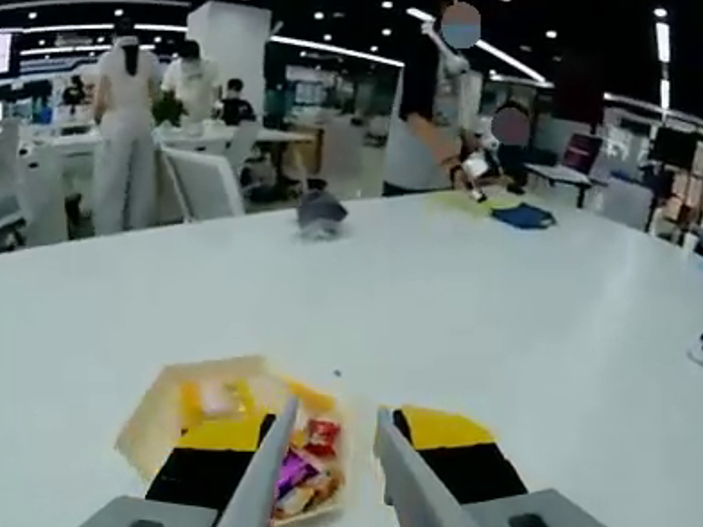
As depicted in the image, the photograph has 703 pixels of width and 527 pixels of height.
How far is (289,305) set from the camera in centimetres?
56.2

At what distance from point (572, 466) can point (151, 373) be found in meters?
0.471

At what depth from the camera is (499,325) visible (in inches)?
22.38

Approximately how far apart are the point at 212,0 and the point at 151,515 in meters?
5.796

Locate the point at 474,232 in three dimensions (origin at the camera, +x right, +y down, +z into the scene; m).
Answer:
(0.338, -0.082, 1.007)

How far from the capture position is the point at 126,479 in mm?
248

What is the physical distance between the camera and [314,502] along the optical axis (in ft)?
0.821

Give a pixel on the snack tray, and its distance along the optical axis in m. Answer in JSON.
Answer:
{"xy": [155, 414], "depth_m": 0.299}

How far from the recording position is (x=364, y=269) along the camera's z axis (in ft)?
2.341

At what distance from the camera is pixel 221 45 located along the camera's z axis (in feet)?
14.427

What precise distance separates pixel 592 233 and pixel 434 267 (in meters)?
0.823

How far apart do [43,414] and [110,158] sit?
184.5 centimetres

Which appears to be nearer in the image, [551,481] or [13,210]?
[551,481]

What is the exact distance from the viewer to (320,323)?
530 mm

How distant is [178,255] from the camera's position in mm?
670

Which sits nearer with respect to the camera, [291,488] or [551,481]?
[291,488]

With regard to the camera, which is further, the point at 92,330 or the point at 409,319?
the point at 409,319

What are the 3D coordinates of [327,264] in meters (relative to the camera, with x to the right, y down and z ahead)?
(-0.045, 0.002, 0.715)
